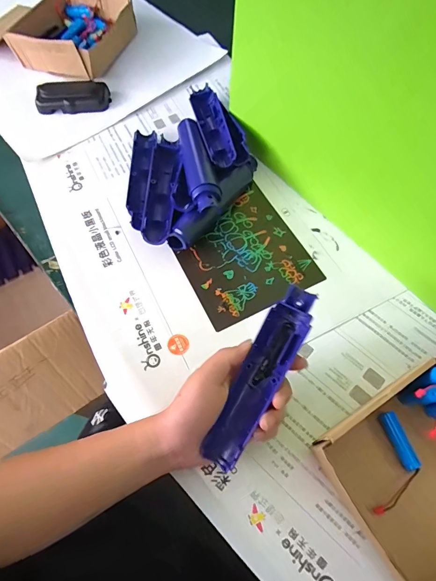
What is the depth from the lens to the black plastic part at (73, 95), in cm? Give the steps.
Edge pixels: (35, 101), (111, 98)
True span across the view ≈ 11.7 cm
Span in pixels = sqrt((111 - 35)^2 + (101 - 98)^2) = 76 px
Focal length ≈ 360 px
Depth = focal length * true span / span in pixels = 360 * 11.7 / 76 = 55.4 cm
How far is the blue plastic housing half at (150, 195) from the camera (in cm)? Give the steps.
Edge pixels: (160, 136), (148, 243)
True span across the view ≈ 13.9 cm
Span in pixels = sqrt((160 - 148)^2 + (243 - 136)^2) = 108 px
Depth = focal length * true span / span in pixels = 360 * 13.9 / 108 = 46.3 cm
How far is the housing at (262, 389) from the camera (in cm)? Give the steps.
Edge pixels: (305, 290), (215, 463)
True span across the view ≈ 17.5 cm
Span in pixels = sqrt((305 - 215)^2 + (463 - 290)^2) = 195 px
Depth = focal length * true span / span in pixels = 360 * 17.5 / 195 = 32.3 cm
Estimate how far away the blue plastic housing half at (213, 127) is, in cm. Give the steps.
Edge pixels: (201, 89), (227, 168)
True span across the view ≈ 11.3 cm
Span in pixels = sqrt((227 - 201)^2 + (168 - 89)^2) = 83 px
Depth = focal length * true span / span in pixels = 360 * 11.3 / 83 = 49.0 cm
